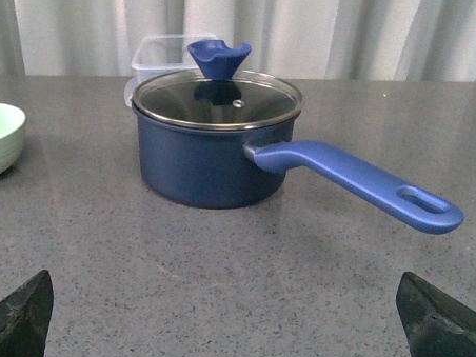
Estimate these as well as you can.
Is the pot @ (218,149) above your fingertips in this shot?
Yes.
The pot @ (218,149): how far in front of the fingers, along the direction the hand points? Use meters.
About 0.254 m along the axis.
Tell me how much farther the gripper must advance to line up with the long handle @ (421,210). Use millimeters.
119 mm more.
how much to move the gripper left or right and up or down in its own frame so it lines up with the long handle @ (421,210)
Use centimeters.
Move 12.4 cm to the right and 5.6 cm down.
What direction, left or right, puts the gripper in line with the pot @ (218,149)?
Right, as far as I can tell.
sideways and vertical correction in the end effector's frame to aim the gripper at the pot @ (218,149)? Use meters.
The sideways and vertical offset from the gripper's axis to the pot @ (218,149) is 0.022 m to the right and 0.082 m down.
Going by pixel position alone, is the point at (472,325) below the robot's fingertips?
Yes.
